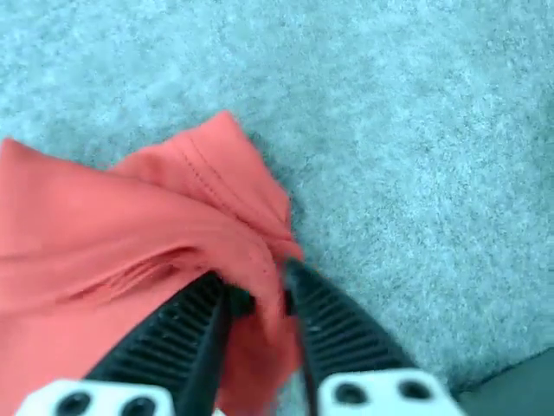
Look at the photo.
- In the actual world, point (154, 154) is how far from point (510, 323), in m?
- 0.196 m
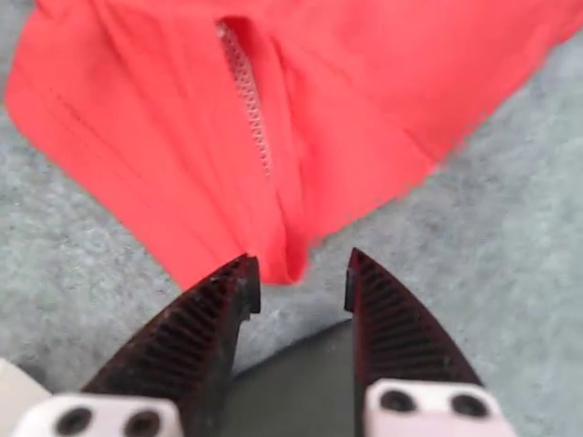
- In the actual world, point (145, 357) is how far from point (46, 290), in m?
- 0.097 m
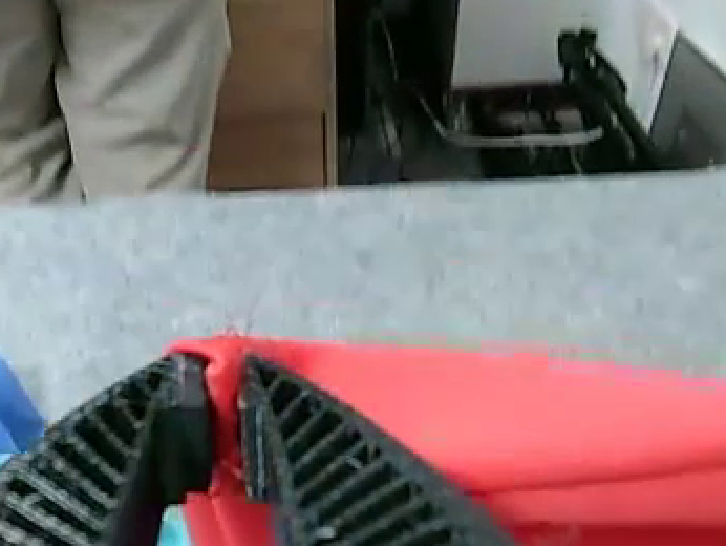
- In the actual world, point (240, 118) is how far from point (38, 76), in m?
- 0.383 m
